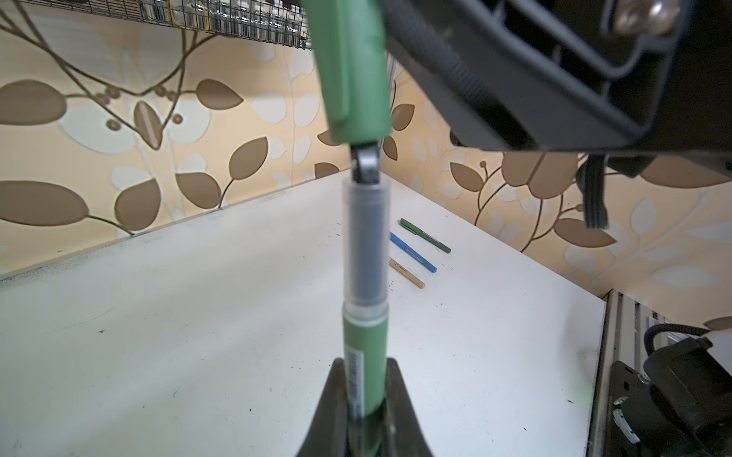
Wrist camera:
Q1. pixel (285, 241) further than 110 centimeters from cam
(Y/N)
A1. N

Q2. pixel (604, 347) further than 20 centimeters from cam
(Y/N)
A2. Y

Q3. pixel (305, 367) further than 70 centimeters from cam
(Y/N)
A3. N

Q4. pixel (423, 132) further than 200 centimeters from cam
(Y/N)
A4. N

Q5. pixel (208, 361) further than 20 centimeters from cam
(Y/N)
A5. Y

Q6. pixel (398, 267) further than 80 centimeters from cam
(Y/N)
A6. N

